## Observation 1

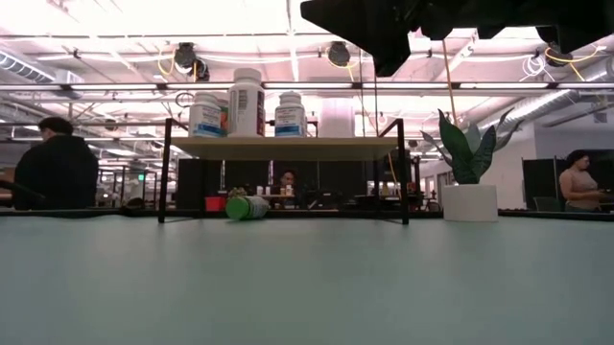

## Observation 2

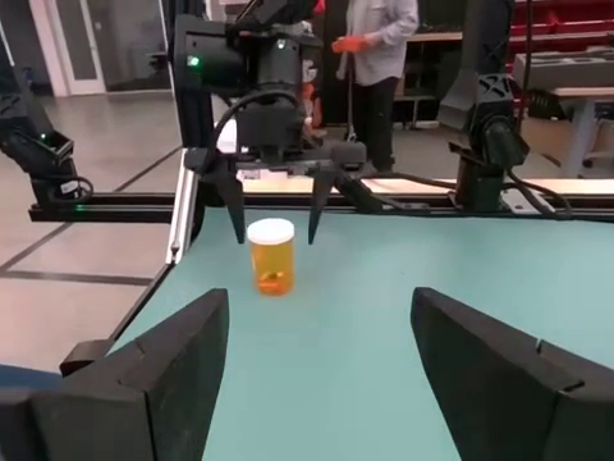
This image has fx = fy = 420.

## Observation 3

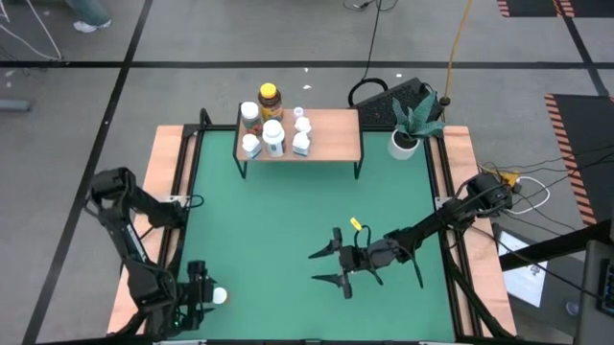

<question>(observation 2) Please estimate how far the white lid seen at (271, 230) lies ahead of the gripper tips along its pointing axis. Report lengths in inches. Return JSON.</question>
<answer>{"answer_in": 10.9}</answer>
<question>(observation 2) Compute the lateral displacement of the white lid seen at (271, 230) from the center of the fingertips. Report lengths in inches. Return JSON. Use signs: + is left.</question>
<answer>{"left_in": 0.7}</answer>
